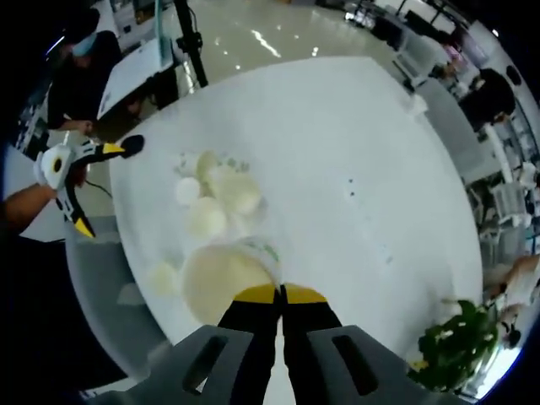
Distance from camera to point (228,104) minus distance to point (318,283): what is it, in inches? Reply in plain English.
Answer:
2.9 inches behind.
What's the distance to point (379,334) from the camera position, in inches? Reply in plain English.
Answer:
About 13.5 inches.
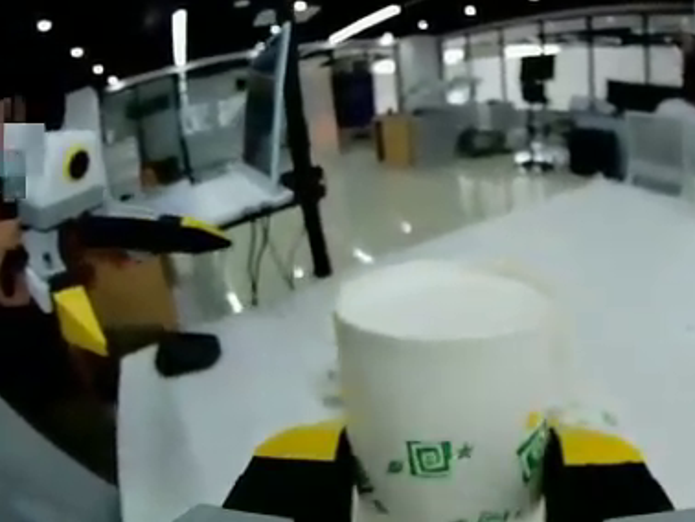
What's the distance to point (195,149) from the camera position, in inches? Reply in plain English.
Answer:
About 243.6 inches.
